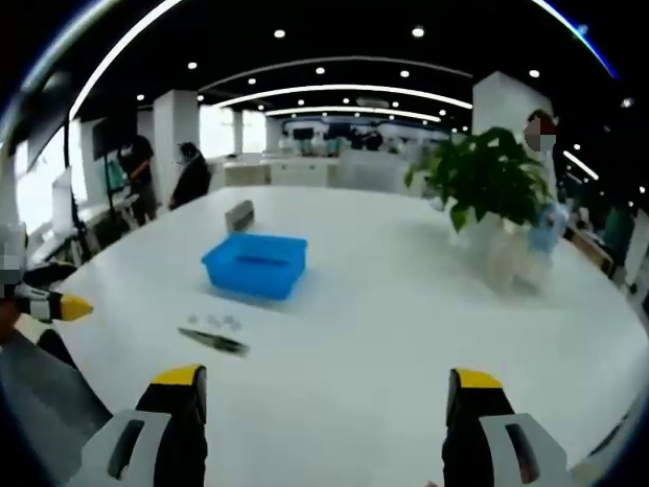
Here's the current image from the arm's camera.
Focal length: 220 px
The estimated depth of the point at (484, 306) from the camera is 32 centimetres.
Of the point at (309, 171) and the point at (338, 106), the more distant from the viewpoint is the point at (338, 106).
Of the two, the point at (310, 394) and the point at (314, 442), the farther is the point at (310, 394).
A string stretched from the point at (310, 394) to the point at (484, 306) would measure 34 centimetres.
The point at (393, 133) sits 481 centimetres from the camera.
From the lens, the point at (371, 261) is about 46 centimetres away.
